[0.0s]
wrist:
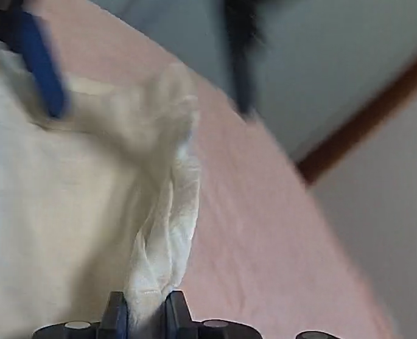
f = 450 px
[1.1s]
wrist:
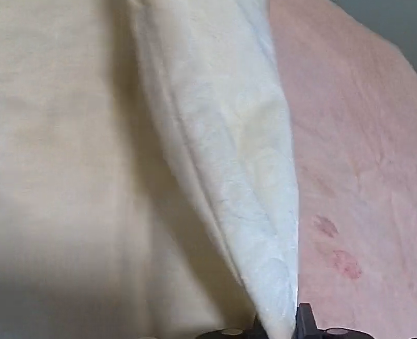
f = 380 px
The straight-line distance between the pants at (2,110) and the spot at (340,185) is 0.23 metres.
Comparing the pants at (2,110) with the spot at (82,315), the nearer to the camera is the spot at (82,315).
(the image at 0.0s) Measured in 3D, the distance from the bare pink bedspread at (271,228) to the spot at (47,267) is 0.22 metres.
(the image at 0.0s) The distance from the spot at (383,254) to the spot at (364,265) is 0.06 metres.
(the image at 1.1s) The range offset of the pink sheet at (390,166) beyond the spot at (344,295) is 0.12 metres.
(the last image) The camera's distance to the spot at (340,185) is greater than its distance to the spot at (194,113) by 0.14 metres.
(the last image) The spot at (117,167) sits 0.18 metres from the camera.
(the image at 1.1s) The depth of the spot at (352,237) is 0.25 metres.
